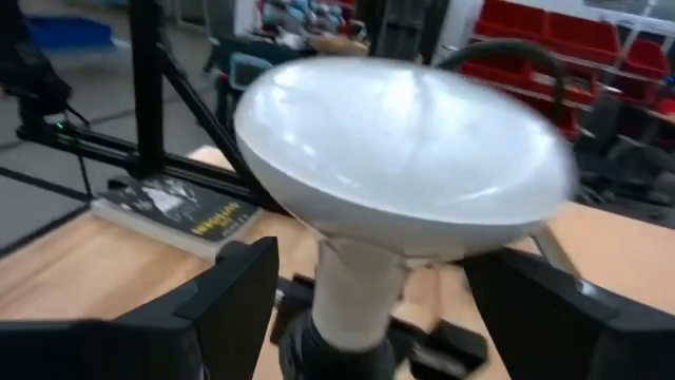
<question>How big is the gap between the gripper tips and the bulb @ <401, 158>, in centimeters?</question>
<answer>Approximately 3.7 cm.</answer>
